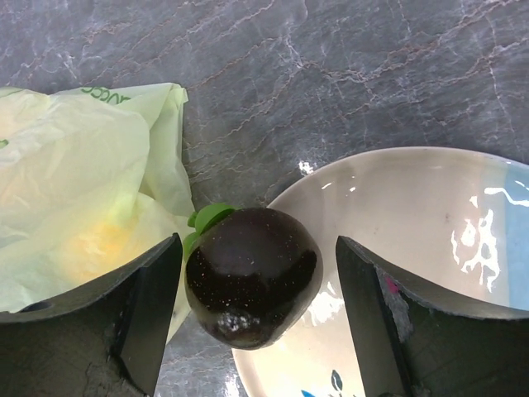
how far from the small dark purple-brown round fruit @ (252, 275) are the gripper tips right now About 2.2 centimeters.
